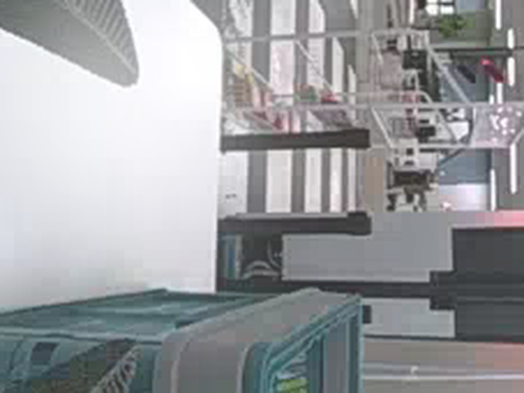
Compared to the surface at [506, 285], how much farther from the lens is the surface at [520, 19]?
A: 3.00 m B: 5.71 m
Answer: B
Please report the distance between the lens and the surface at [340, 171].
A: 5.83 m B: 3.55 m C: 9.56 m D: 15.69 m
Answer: A
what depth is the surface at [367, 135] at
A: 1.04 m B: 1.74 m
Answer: B
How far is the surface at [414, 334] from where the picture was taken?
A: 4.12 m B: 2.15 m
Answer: B
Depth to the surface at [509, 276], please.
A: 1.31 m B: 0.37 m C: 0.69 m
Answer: A
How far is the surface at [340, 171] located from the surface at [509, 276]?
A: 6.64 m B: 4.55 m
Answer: B
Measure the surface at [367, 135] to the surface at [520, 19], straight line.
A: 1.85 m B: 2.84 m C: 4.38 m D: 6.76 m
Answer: D
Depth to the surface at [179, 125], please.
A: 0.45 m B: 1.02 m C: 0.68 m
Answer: C
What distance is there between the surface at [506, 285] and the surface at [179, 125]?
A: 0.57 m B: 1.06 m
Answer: B
